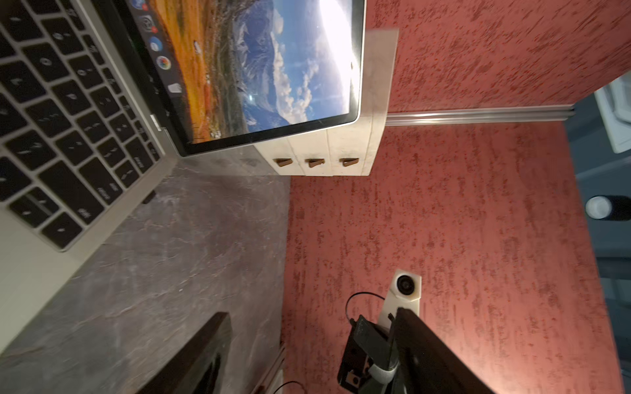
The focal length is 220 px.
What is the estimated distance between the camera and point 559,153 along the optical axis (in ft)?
2.450

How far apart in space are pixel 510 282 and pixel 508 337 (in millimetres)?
146

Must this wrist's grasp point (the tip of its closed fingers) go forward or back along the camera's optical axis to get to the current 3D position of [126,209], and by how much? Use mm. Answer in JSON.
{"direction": "forward", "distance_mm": 83}

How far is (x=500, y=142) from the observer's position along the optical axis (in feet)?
2.557

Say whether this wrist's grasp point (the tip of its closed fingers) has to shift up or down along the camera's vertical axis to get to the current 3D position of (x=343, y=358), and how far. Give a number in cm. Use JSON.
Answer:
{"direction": "down", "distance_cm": 12.7}

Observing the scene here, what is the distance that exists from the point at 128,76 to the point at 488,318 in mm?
945

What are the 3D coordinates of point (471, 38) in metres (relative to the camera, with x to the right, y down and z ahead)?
(0.376, -0.350, 0.525)

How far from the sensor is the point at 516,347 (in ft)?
2.114

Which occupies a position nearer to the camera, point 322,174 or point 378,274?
point 322,174

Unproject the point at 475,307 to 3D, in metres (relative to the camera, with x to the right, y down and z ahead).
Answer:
(0.500, 0.322, 0.678)

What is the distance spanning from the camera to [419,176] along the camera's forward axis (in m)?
0.787

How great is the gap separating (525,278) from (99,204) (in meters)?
0.990

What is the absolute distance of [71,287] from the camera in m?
0.150

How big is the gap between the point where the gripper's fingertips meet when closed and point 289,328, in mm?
733

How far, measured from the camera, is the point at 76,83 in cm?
14.4

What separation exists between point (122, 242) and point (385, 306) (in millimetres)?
288

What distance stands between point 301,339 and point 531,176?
0.917 metres

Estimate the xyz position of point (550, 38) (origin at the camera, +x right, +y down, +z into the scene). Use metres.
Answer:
(0.554, -0.343, 0.515)

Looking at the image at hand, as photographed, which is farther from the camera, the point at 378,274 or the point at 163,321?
the point at 378,274

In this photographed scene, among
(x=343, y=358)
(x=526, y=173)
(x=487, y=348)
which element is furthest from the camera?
(x=526, y=173)

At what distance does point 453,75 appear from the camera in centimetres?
63.8

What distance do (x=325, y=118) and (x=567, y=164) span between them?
96.4 centimetres

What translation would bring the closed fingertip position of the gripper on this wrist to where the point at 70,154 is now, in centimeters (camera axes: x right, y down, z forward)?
(-15.6, -7.5, 4.6)

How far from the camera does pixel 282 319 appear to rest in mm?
738

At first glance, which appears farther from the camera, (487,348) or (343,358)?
(487,348)

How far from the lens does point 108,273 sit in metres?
0.174

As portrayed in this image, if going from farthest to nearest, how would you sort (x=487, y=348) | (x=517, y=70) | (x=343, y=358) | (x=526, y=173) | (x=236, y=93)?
1. (x=526, y=173)
2. (x=487, y=348)
3. (x=517, y=70)
4. (x=343, y=358)
5. (x=236, y=93)
